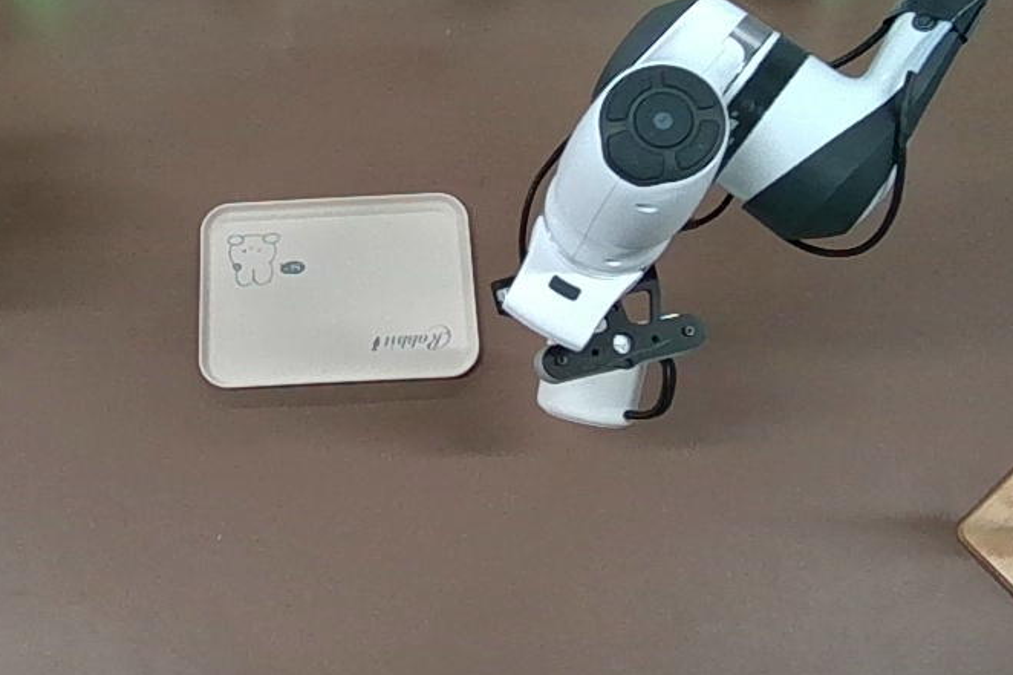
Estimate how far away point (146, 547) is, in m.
1.05
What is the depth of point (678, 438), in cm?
106.9
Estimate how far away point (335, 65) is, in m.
1.23
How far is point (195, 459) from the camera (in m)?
1.07
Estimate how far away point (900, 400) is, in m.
1.08
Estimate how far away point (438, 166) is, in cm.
118.8
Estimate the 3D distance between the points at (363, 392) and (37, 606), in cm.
39.9
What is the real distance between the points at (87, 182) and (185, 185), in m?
0.12
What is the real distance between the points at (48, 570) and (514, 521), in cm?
48.4
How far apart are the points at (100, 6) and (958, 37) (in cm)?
99.7
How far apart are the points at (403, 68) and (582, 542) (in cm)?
59.5
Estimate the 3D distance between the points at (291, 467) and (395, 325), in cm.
19.4
